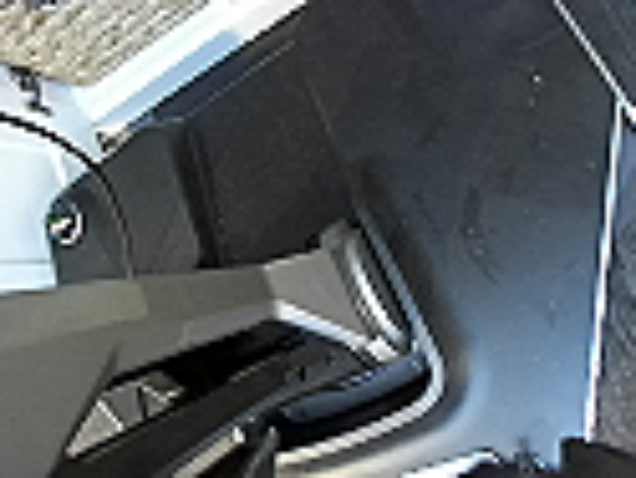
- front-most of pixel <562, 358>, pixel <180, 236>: pixel <562, 358>
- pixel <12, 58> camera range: 70.4 centimetres
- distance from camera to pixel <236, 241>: 52.1 centimetres
